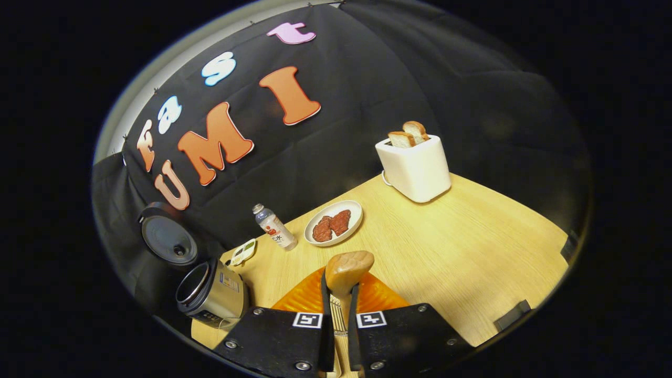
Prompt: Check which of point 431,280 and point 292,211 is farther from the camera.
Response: point 292,211

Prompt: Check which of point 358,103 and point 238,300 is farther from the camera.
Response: point 358,103

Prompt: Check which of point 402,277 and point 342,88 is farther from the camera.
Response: point 342,88

